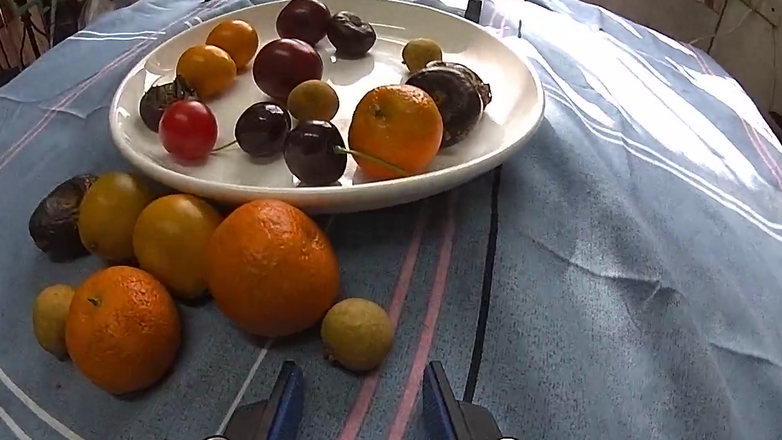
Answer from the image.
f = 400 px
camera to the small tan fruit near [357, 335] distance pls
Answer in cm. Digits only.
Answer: 12.5
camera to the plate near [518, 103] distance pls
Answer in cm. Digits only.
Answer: 20.1
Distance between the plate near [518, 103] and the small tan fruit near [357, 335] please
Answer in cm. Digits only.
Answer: 16.4
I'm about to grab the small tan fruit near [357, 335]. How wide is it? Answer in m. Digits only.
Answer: 0.024
